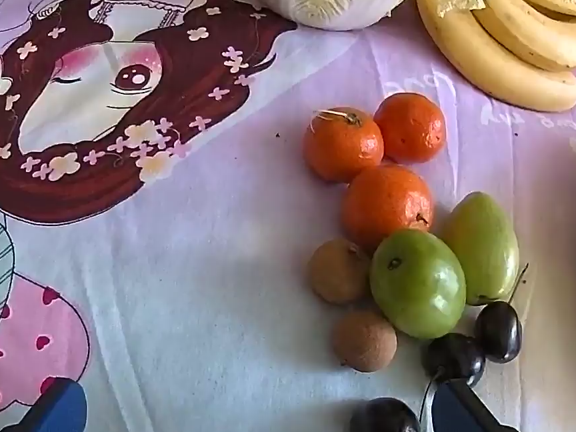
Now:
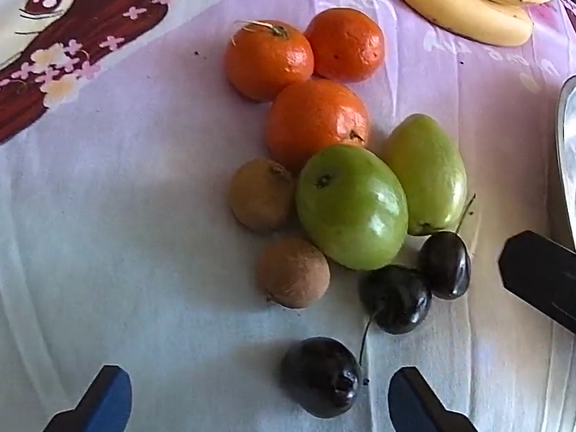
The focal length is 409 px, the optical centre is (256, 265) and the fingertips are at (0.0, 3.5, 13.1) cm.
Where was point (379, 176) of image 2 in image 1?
[441, 257]
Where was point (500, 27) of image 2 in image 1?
[550, 94]
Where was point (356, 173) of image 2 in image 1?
[422, 256]
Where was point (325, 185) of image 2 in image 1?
[395, 267]
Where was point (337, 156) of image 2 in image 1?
[406, 240]
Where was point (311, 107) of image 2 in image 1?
[382, 192]
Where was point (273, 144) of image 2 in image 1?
[348, 225]
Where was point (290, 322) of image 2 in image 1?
[360, 384]
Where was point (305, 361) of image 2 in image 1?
[371, 419]
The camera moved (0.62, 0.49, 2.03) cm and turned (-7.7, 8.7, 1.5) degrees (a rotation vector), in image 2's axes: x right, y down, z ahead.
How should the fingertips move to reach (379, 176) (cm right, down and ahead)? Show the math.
In image 1: (441, 257)
Lens distortion: too large to triangulate
Depth ~ 11.9 cm
Right of the camera ~ 3.7 cm
Down from the camera ~ -2.7 cm
Offset = (right, down, depth) - fingertips = (3.7, -2.7, 11.9) - (0.0, 3.5, 13.1) = (3.7, -6.2, -1.2) cm
Between the fingers? no
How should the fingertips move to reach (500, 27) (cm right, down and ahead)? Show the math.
In image 1: (550, 94)
Lens distortion: too large to triangulate
Depth ~ 20.5 cm
Right of the camera ~ 16.4 cm
Down from the camera ~ -16.0 cm
Offset = (right, down, depth) - fingertips = (16.4, -16.0, 20.5) - (0.0, 3.5, 13.1) = (16.4, -19.5, 7.4) cm
Between the fingers? no
